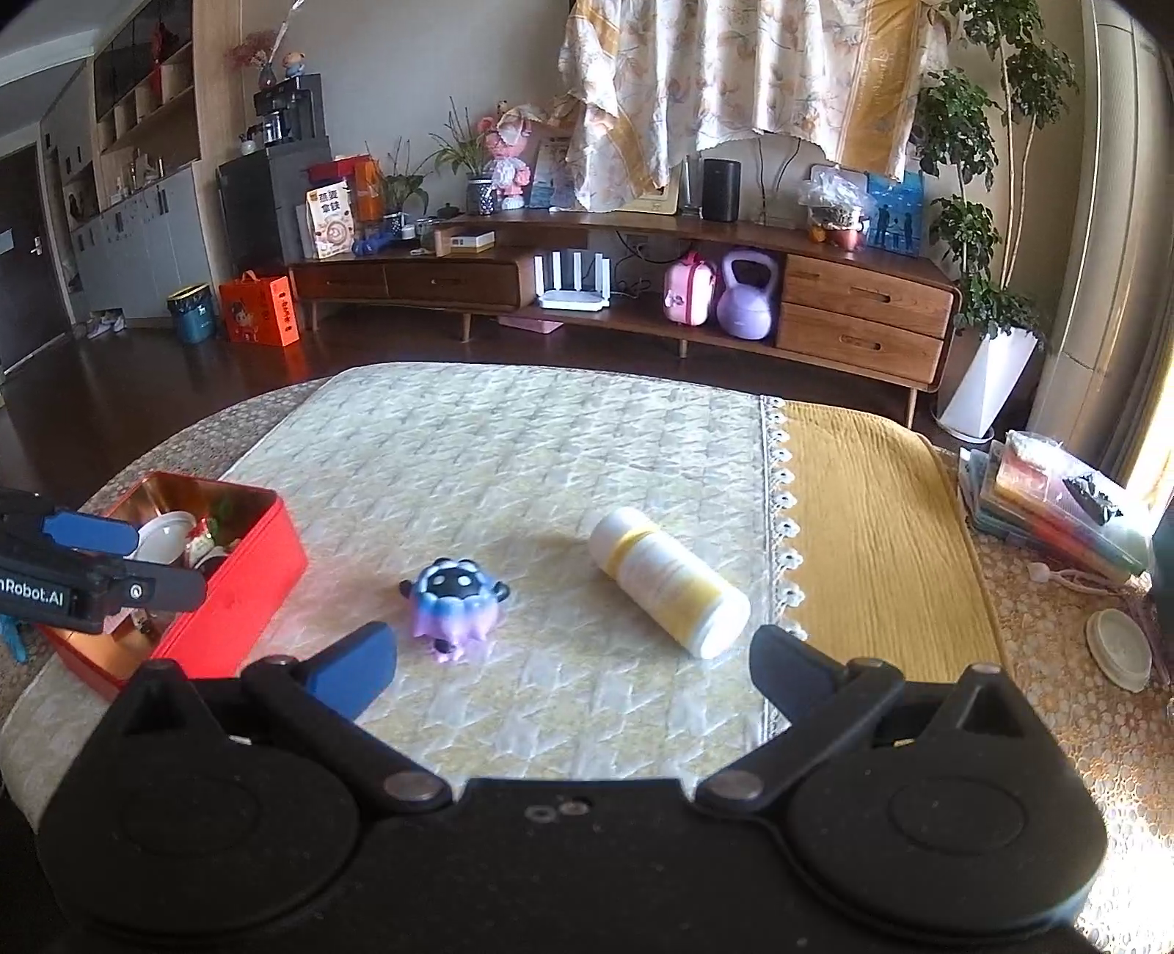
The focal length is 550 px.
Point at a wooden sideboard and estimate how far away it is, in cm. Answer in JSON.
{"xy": [866, 312], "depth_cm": 130.1}
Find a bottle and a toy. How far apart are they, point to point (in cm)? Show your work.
Bottle: pixel (654, 568), depth ~ 31.3 cm
Toy: pixel (454, 597), depth ~ 29.4 cm
Difference across the image ~ 11.3 cm
Depth difference = 31.3 - 29.4 = 1.9 cm
Total distance = sqrt(difference across the image**2 + depth difference**2) = sqrt(11.3**2 + 1.9**2) = 11.5 cm
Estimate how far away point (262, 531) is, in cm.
32.0
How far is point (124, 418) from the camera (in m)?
1.739
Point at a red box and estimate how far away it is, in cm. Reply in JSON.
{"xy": [254, 306], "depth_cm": 201.6}
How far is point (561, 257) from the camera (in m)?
1.740
